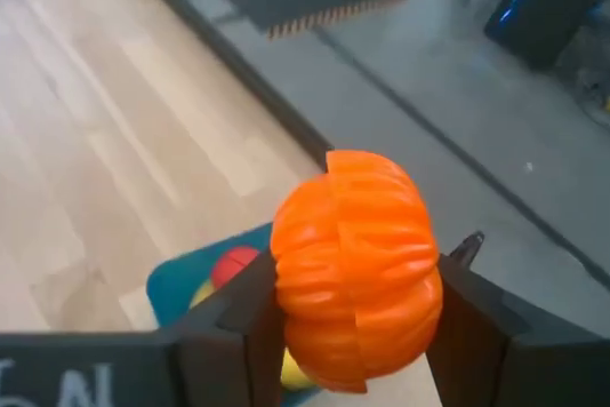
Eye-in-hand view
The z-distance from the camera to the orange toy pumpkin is 3.2 inches.
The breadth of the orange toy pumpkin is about 1.4 inches.
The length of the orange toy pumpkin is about 2.2 inches.
